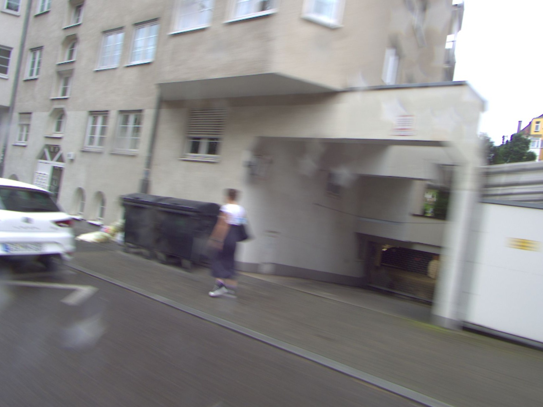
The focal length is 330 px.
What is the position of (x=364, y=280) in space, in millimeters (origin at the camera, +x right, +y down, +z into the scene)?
(4794, 3820, 16915)

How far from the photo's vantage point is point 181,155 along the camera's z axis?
356 inches

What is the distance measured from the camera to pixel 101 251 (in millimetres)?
8131

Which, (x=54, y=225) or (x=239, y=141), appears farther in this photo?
(x=239, y=141)

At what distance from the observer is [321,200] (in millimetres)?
11581

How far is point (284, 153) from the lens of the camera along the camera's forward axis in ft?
30.4

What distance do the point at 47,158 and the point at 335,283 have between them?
493 inches

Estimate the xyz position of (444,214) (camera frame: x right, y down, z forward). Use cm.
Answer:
(820, 50, 1560)

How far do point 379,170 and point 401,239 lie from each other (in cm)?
494

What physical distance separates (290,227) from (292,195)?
0.94m

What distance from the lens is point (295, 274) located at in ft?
34.9

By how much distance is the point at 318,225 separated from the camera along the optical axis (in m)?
11.6

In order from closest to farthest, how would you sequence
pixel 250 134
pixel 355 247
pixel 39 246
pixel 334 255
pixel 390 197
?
pixel 39 246
pixel 250 134
pixel 334 255
pixel 390 197
pixel 355 247

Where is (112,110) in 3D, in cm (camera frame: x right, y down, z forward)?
(-508, -286, 1096)

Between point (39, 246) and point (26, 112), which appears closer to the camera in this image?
point (39, 246)

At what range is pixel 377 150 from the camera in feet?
33.3

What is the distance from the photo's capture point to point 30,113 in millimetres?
14291

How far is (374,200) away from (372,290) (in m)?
4.11

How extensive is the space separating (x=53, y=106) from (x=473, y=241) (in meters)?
14.6

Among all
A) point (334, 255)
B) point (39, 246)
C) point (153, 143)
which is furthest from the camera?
point (334, 255)

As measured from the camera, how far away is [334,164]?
10863 mm

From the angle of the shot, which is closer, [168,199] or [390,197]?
[168,199]

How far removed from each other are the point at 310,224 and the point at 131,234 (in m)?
5.47
